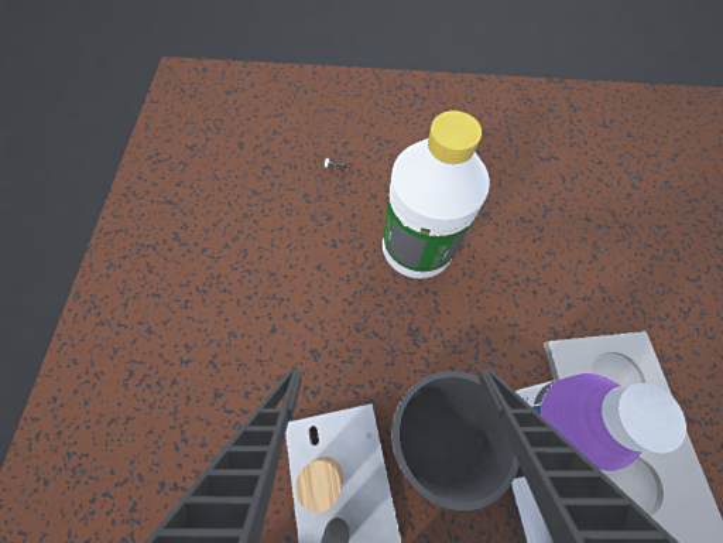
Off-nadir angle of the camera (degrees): 23
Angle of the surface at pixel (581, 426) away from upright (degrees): 24
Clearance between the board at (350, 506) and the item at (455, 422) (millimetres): 9
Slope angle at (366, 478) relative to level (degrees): 0
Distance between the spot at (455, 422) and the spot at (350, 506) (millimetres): 98
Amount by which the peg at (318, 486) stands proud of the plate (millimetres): 49
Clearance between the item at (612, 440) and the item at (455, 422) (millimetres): 5
